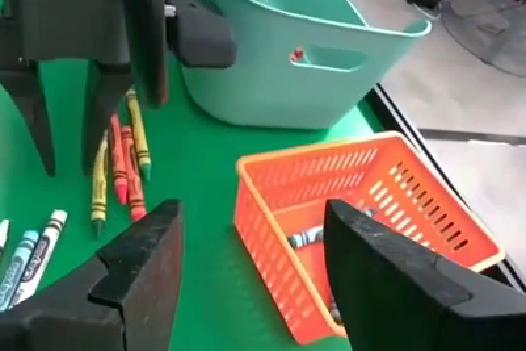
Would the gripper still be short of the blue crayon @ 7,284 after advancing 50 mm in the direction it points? yep
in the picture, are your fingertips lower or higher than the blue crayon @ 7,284 higher
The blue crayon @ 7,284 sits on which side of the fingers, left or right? left
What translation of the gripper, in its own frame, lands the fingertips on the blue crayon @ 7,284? 12.1 cm left, 8.5 cm down, 8.3 cm forward
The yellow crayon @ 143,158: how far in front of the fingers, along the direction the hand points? 18.4 cm
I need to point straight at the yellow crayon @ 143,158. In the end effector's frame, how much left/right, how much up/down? 6.6 cm left, 5.6 cm down
